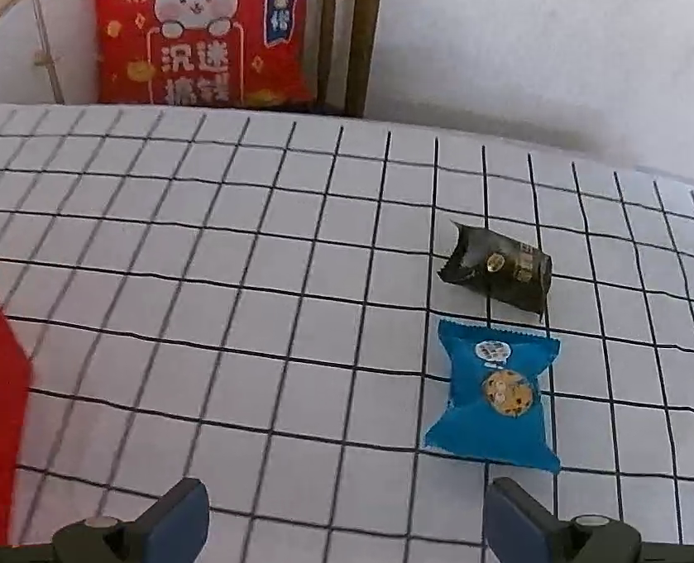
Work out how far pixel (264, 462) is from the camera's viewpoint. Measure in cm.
It's 29.9 cm away.
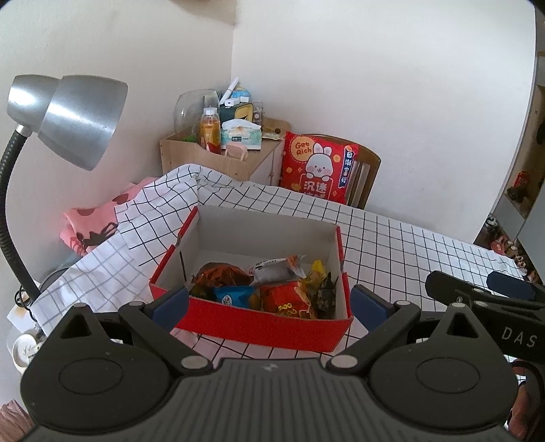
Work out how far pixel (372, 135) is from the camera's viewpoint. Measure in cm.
It's 112.8 cm away.
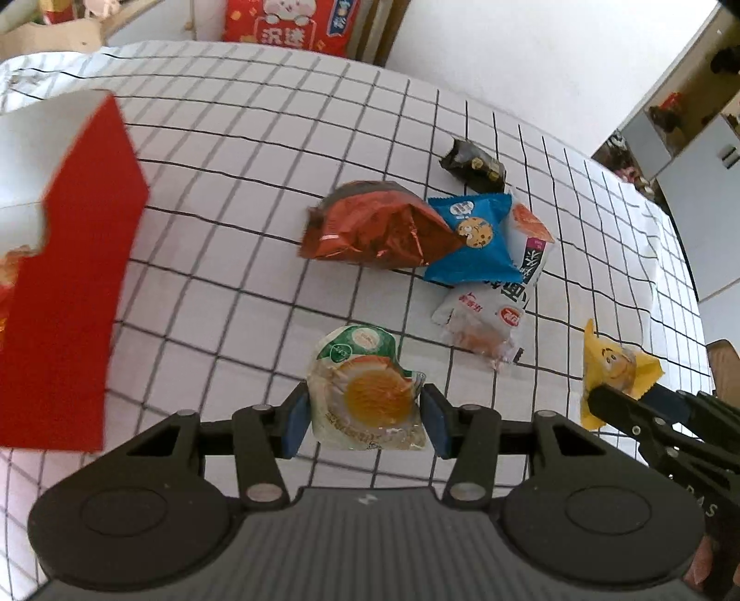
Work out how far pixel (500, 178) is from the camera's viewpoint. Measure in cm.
It's 27.6 cm away.
